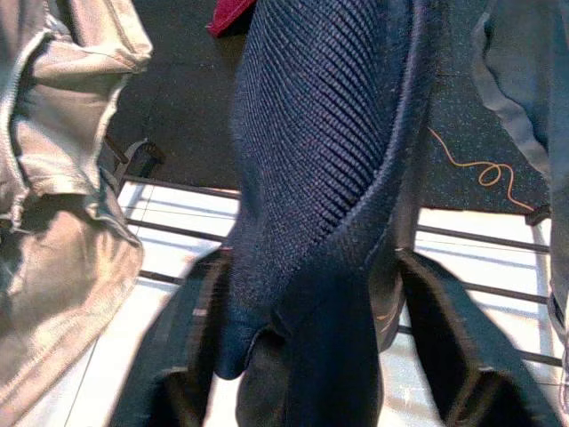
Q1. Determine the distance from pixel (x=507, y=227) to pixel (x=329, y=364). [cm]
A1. about 76.2 cm

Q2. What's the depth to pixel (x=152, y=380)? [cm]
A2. about 6.4 cm

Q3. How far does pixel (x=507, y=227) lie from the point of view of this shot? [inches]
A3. about 27.7 in

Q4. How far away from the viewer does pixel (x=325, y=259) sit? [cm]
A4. about 6.7 cm

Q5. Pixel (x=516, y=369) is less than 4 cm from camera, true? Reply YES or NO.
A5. NO

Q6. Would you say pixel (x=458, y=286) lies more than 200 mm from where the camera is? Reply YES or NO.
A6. NO

